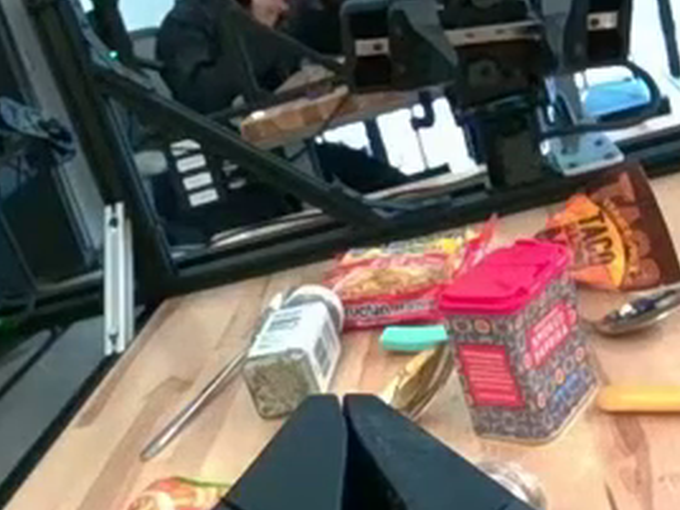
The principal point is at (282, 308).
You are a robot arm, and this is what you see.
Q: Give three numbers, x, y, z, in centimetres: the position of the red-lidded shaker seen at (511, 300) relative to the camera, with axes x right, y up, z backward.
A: (10.9, 0.0, -38.8)
